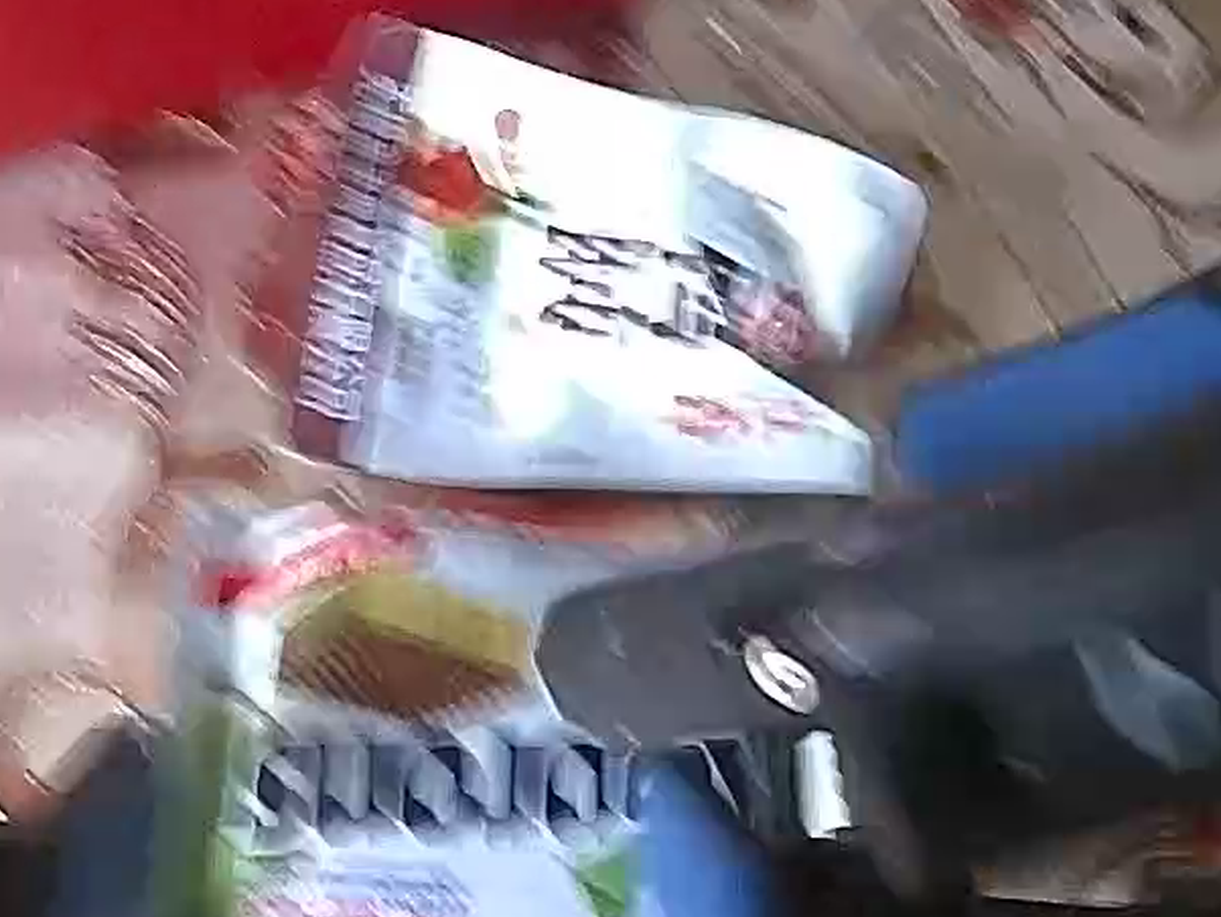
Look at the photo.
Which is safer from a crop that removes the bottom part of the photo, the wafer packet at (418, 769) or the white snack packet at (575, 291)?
the white snack packet
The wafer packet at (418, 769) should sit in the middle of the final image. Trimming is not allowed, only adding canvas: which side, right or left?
left
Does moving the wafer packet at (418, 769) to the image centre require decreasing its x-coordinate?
no
